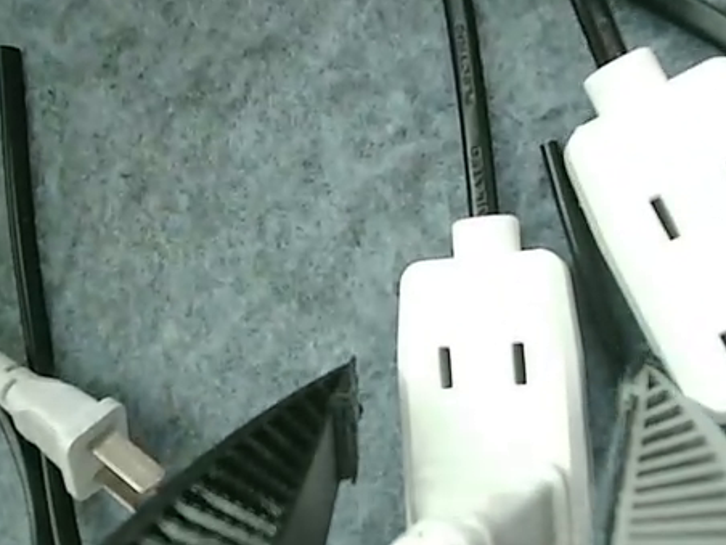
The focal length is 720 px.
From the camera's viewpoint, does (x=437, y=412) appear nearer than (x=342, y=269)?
Yes

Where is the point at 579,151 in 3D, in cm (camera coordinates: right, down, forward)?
(3.3, -1.8, 11.0)

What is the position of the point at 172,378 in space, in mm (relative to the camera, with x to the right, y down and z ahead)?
(-41, 23, 156)

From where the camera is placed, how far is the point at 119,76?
0.525 feet

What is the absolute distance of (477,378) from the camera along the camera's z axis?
4.57 inches

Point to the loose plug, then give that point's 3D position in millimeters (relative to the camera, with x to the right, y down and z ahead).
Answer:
[74,434], at (-54, 31, 138)

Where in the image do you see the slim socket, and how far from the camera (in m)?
(484, 370), 0.116 m

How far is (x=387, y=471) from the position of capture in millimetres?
141

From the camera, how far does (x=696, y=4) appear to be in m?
0.12

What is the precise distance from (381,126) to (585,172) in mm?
45

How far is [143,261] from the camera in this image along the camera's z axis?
0.520 feet

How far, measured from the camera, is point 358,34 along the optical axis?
0.14 m

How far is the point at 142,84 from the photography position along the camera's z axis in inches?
6.23

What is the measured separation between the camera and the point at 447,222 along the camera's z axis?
0.14 metres

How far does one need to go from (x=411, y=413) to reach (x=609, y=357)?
3.7 cm

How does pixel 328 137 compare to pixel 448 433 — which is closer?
pixel 448 433

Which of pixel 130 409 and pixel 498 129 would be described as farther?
pixel 130 409

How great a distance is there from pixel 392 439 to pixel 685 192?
0.229 feet

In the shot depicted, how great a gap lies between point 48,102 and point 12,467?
0.08m
